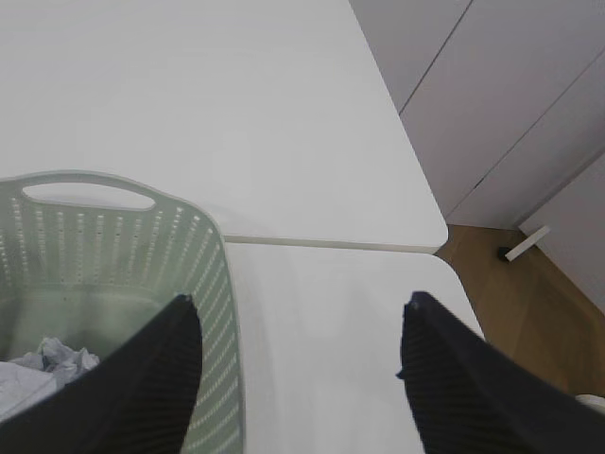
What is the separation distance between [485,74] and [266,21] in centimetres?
61.3

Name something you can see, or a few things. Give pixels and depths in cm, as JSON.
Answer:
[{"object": "basket", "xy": [123, 285], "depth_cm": 31.9}]

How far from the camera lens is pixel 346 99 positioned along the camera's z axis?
1.893ft

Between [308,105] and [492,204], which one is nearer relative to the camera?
[308,105]

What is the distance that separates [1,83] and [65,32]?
4.09 inches

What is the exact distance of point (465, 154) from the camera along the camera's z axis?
1269 mm

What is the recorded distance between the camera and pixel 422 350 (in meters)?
0.10

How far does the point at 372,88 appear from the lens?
2.016ft

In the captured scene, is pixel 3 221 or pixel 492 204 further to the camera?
pixel 492 204

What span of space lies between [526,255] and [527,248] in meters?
0.10

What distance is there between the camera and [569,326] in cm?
145.1

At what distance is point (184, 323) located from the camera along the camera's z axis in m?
0.10

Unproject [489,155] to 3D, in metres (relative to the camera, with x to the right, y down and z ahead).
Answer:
(0.512, -0.148, 1.293)

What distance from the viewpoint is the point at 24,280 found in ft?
0.97

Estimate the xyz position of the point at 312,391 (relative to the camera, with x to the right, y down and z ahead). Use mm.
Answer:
(6, 128, 327)

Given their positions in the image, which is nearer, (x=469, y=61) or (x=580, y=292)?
(x=469, y=61)

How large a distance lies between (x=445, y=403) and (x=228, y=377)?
17.1 centimetres

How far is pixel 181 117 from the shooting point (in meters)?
0.46
